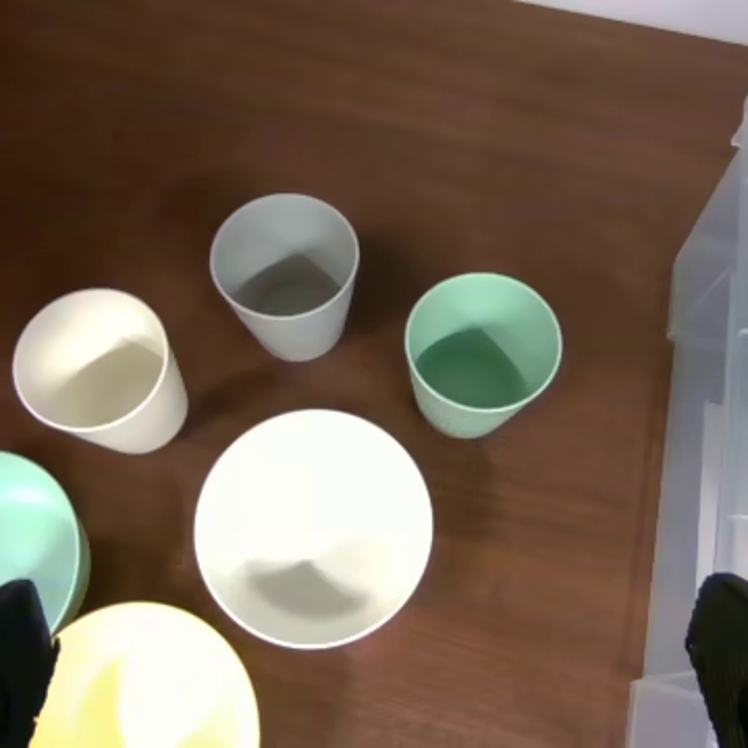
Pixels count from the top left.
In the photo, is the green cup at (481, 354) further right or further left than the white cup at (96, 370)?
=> Right.
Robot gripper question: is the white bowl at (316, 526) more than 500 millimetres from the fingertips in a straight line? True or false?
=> False.
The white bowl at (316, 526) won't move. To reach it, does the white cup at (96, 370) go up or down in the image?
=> Down.
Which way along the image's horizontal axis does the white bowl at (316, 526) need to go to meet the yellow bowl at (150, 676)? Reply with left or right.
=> Left.
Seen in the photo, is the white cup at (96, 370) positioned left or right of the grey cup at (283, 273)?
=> Left.
